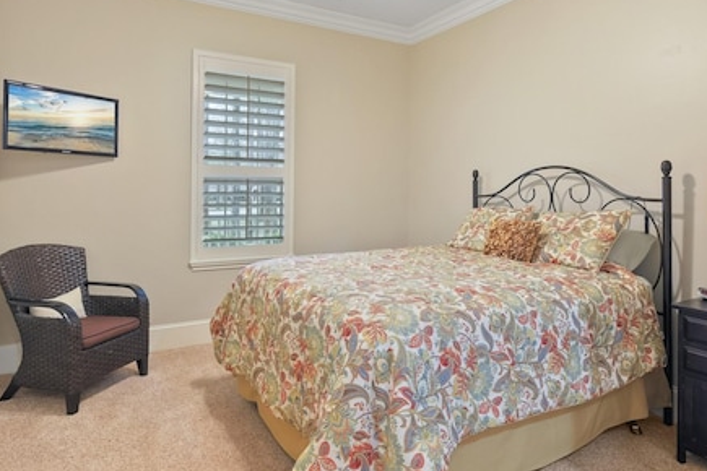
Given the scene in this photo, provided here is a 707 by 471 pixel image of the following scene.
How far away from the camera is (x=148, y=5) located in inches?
140

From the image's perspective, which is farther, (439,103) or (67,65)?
(439,103)

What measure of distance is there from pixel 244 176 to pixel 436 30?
2.38 m

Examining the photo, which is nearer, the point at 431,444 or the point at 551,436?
the point at 431,444

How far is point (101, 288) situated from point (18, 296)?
2.36 feet

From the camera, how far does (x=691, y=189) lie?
2.78 m

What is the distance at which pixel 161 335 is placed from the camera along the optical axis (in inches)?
152

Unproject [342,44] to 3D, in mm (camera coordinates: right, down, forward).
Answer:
(-118, -1905, 4512)

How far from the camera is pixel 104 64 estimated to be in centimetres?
345

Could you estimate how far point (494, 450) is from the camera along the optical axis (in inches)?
83.7

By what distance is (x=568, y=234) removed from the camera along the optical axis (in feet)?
9.72

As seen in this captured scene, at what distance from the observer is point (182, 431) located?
8.61 feet

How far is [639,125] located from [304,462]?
2.81m

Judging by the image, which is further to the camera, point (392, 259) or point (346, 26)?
point (346, 26)

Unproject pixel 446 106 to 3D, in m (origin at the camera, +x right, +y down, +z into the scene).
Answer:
(0.89, -1.27, 4.50)

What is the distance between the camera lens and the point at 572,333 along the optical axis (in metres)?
2.27

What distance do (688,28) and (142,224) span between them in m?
3.96

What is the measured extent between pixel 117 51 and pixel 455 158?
3.04 metres

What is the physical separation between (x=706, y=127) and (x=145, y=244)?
12.8 ft

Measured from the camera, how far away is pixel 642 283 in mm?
2658

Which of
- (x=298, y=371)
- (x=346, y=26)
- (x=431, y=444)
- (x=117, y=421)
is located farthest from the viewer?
(x=346, y=26)

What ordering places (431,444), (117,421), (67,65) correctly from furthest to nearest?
1. (67,65)
2. (117,421)
3. (431,444)

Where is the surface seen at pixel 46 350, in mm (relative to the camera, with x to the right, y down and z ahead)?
(-1808, 665, 2761)
